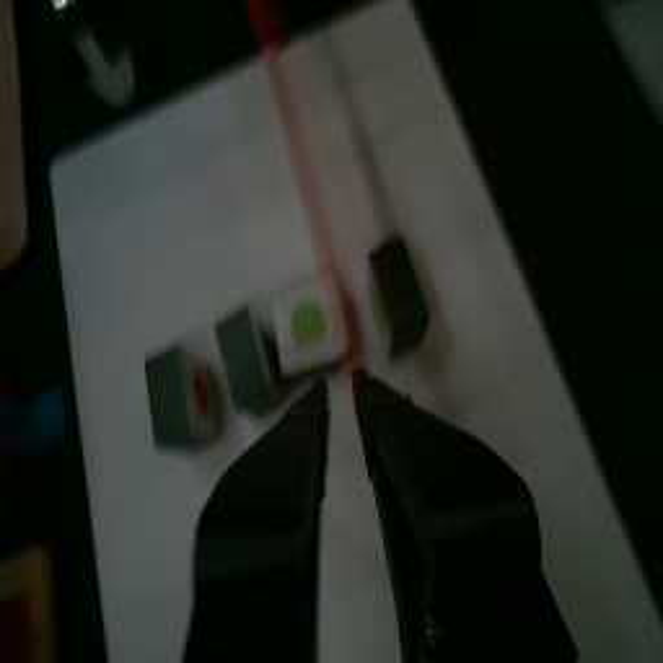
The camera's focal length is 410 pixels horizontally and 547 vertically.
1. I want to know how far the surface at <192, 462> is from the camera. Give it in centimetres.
24.2 cm
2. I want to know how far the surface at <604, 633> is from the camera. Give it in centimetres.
20.8 cm
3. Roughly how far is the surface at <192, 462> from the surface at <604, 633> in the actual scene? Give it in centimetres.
23.5 cm
